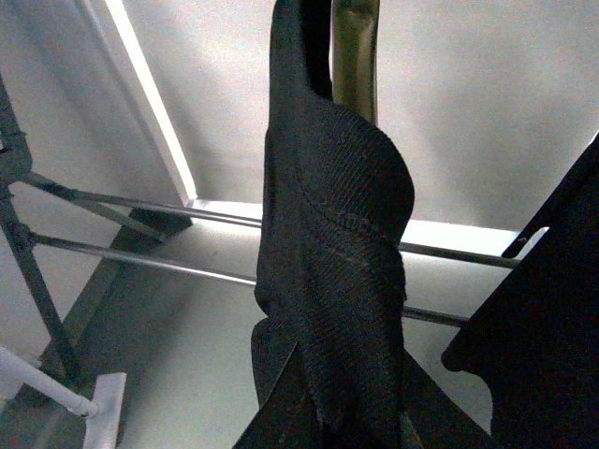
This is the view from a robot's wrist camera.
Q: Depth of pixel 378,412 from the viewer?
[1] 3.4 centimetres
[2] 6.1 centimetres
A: 2
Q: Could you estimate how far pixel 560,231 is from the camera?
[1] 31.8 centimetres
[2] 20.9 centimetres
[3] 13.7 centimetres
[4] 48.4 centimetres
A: 4
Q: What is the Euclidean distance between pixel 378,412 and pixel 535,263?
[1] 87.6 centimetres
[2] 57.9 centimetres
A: 2
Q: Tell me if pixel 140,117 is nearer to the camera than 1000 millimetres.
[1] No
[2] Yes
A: 1
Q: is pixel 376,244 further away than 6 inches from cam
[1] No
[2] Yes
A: 1
